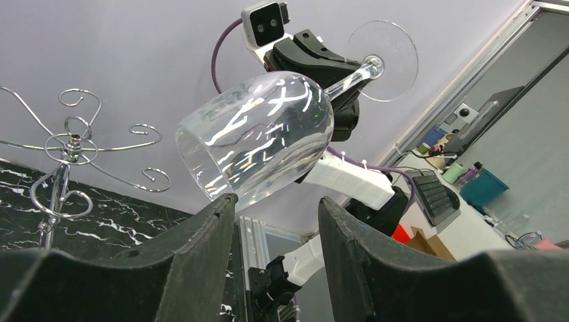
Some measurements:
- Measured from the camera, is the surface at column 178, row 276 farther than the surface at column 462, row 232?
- no
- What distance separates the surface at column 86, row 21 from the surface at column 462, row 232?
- 2.432 meters
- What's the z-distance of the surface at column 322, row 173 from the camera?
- 0.475 meters
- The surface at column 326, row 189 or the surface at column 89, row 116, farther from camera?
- the surface at column 326, row 189
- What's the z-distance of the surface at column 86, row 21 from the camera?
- 0.534 meters
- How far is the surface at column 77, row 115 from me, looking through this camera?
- 0.638 meters
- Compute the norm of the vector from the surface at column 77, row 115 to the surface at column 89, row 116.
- 0.024 meters
